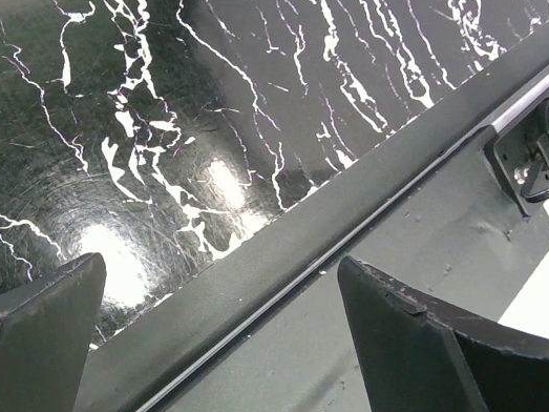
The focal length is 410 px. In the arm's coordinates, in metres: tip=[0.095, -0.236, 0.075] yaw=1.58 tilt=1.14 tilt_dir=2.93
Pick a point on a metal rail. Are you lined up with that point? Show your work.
Metal rail: pixel (302, 276)
Where the gripper would land if lowered vertically: (167, 280)
Gap right in the image ≈ 0.084 m
Gap up in the image ≈ 0.005 m
Image right, in the arm's axes = (cos(yaw), sin(yaw)) = (cos(1.58), sin(1.58)) = (-0.009, 1.000)
Image up, in the arm's axes = (-sin(yaw), cos(yaw)) = (-1.000, -0.009)
Move = gap right × image right + gap up × image up = 0.084 × (-0.009, 1.000) + 0.005 × (-1.000, -0.009) = (-0.006, 0.084) m
Target = tip + move = (0.095, -0.236) + (-0.006, 0.084) = (0.089, -0.152) m
Length of the move = √((-0.006)² + 0.084²) = 0.084 m
Lined up (within 0.02 m)? 0.084 ≥ 0.02, so no
